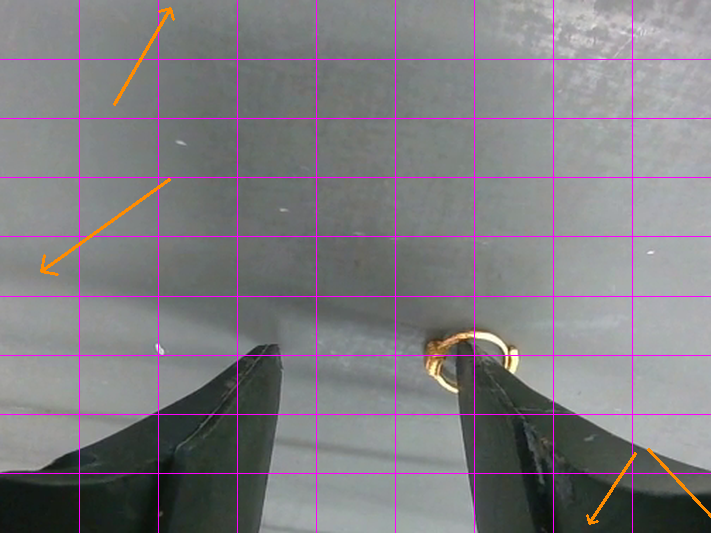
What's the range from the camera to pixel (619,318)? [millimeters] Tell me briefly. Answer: Roughly 139 millimetres from the viewpoint.
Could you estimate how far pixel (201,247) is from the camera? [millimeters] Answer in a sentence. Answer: It's about 142 millimetres away.
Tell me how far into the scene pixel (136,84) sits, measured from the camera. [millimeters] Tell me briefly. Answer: Depth: 123 millimetres.
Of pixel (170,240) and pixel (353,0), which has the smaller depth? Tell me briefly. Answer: Pixel (353,0), by the look of it.
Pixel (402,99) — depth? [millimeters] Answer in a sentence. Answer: It's about 119 millimetres away.
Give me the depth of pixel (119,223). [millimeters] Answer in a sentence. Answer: I'd say 141 millimetres.
